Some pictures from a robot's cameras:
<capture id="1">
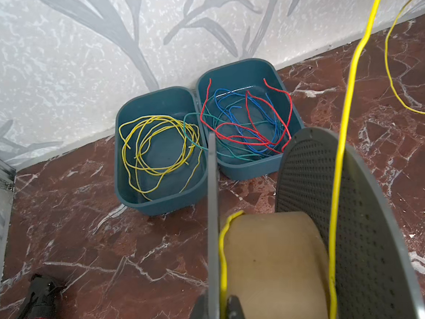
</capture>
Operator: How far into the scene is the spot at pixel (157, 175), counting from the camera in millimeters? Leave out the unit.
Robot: 480
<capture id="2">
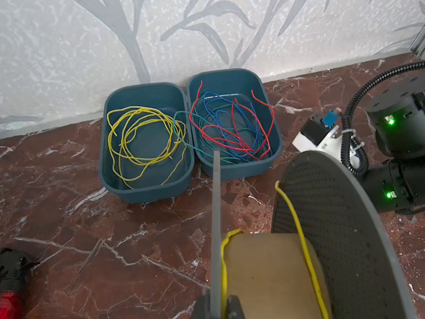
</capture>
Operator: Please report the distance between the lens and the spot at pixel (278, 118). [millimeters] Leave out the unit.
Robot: 578
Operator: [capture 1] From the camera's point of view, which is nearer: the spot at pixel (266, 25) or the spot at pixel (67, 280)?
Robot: spot at pixel (67, 280)
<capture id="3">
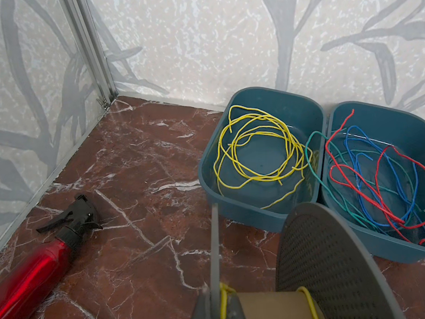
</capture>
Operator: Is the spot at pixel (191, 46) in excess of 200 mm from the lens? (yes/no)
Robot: yes
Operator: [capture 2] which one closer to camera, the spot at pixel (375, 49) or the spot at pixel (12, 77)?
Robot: spot at pixel (12, 77)
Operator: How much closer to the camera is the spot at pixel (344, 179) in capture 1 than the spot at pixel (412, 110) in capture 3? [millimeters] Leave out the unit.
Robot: 363
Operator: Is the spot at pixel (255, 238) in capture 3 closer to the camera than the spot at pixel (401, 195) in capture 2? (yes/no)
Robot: no
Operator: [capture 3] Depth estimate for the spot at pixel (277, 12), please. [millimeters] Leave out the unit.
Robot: 415
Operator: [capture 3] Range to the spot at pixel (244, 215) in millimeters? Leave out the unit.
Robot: 329
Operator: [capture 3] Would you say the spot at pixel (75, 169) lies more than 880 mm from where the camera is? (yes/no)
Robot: no
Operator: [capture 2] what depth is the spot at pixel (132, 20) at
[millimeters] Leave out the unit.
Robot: 493
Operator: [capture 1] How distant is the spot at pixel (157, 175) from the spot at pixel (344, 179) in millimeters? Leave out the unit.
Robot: 411
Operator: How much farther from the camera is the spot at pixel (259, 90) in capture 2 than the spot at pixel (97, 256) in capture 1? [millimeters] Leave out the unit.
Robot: 115
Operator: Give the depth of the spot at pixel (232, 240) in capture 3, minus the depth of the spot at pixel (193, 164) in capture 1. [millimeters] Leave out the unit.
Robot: -139
